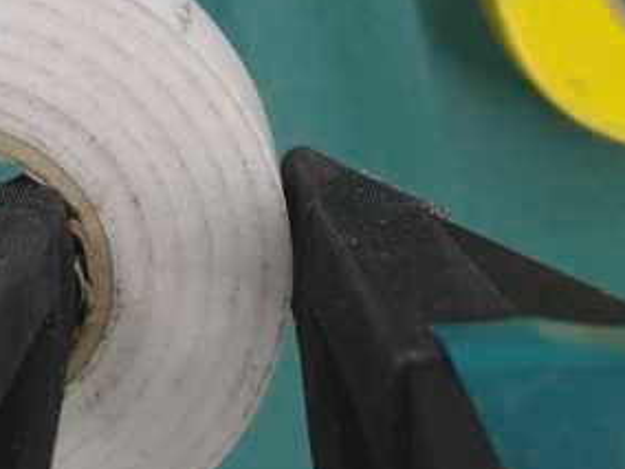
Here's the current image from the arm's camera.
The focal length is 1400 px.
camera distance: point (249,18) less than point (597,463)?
nope
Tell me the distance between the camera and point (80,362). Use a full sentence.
Point (80,362) is at a depth of 14.2cm.
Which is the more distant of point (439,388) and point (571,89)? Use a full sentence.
Of point (439,388) and point (571,89), the camera is farther from point (571,89).
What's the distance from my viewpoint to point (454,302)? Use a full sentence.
The depth of point (454,302) is 10.3cm.
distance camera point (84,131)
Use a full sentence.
The image puts point (84,131) at a depth of 13.0cm.
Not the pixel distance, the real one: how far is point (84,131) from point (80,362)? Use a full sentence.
distance from point (84,131) to point (80,362) is roughly 2.5cm
